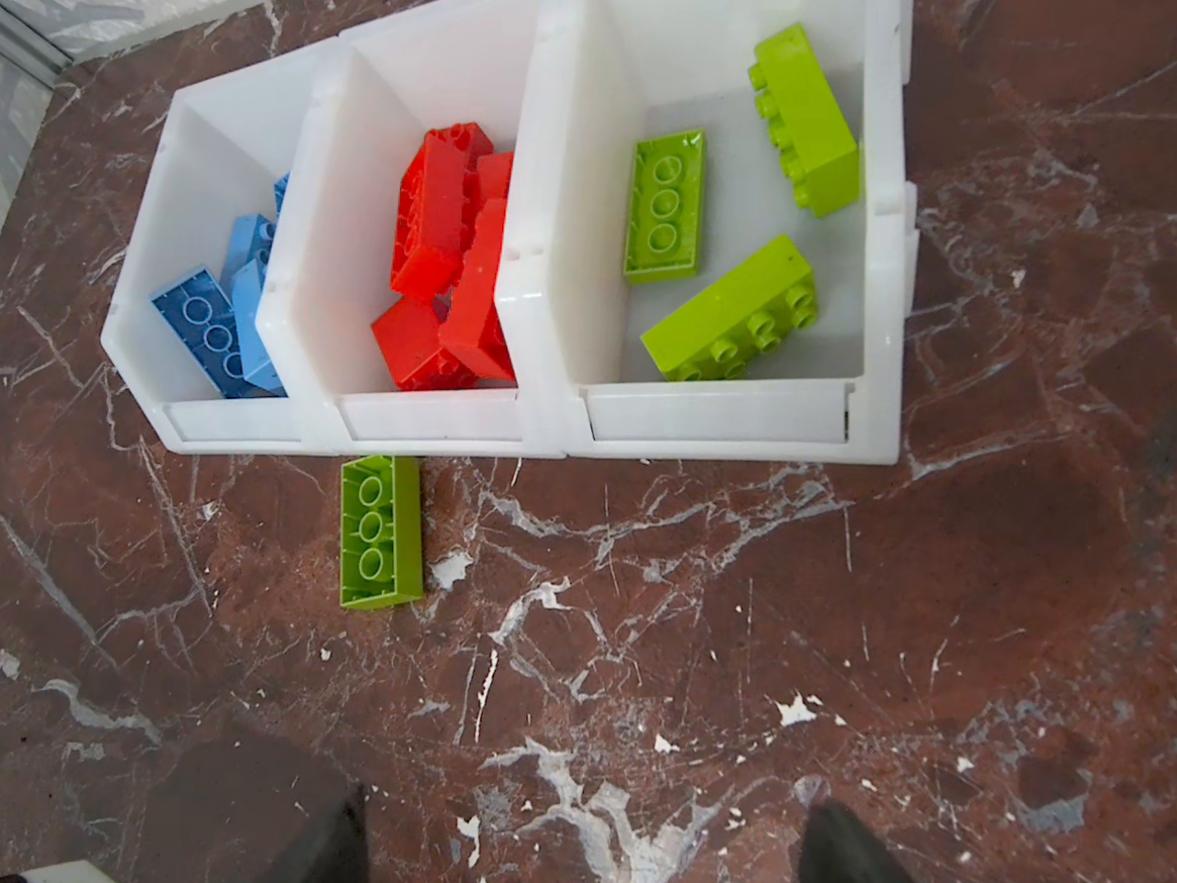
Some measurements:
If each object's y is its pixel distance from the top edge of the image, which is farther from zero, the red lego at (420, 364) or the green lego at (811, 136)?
the red lego
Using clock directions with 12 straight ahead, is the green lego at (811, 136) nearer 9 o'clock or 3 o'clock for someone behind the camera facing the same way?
3 o'clock
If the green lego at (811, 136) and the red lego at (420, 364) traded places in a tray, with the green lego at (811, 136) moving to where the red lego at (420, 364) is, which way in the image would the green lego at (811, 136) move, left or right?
left
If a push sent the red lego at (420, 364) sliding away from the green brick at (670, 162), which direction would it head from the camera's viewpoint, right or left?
left
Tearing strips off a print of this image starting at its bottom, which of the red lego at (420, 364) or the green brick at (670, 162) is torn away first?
the red lego
